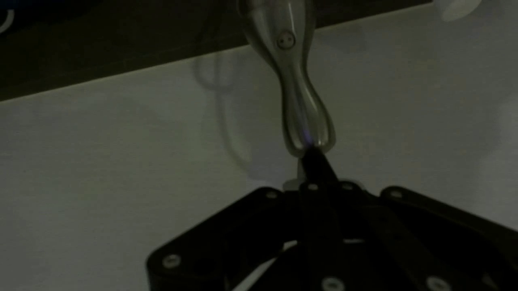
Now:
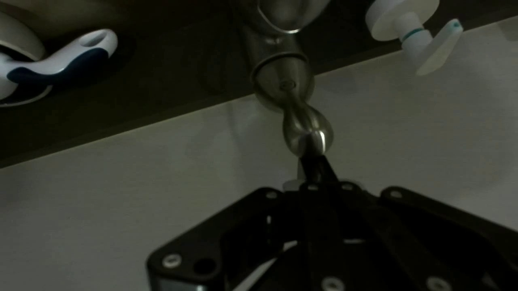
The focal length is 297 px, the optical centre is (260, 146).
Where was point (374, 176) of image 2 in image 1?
[377, 146]
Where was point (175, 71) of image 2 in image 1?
[160, 11]
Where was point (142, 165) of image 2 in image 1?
[116, 118]
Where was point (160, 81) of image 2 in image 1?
[141, 22]
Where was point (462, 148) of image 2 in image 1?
[481, 122]
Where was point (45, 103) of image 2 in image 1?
[9, 39]
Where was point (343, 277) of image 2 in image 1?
on the gripper
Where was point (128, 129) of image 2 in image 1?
[103, 75]
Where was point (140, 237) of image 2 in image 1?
[108, 197]
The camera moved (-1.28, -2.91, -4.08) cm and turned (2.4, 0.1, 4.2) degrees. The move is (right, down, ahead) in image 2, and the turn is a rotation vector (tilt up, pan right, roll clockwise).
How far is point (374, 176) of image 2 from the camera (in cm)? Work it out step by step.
Match in image 1: (377, 146)
Lens distortion: small
Corrected for the turn = (377, 146) rotated by (-2.4, -0.1, -4.2) degrees = (377, 150)
Parallax in y = 150 - 176 = -26 px
Pixels from centre = 150 - 146 = 4 px
Depth = (focal length * move down - pixels from centre * move ahead) / parallax = (297 * (-2.91) - 4 * (-4.08)) / (-26) = (-864.27 - (-16.32)) / (-26) = -847.95 / (-26) = 32.6 cm
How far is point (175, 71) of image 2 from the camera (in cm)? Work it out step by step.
Match in image 1: (160, 11)
Lens distortion: small
Corrected for the turn = (160, 11) rotated by (-2.4, -0.1, -4.2) degrees = (152, 33)
Parallax in y = 33 - 71 = -38 px
Pixels from centre = 33 - 146 = -113 px
Depth = (focal length * move down - pixels from centre * move ahead) / parallax = (297 * (-2.91) - (-113) * (-4.08)) / (-38) = (-864.27 - 461.04) / (-38) = -1325.31 / (-38) = 34.9 cm
